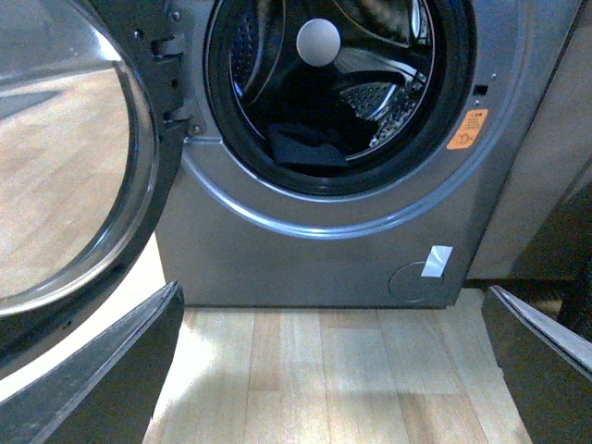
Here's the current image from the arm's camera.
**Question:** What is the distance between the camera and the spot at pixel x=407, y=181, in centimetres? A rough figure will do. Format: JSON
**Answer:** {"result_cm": 62}

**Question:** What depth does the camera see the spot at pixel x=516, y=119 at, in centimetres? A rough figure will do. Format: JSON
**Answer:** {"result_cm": 55}

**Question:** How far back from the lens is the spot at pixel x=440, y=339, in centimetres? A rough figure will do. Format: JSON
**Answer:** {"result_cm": 74}

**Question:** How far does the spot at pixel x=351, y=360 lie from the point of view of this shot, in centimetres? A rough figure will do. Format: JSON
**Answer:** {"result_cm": 70}

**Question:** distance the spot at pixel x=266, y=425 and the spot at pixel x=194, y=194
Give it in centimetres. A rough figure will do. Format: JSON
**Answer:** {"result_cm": 39}

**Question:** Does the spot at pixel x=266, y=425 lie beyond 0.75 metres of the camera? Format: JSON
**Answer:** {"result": false}

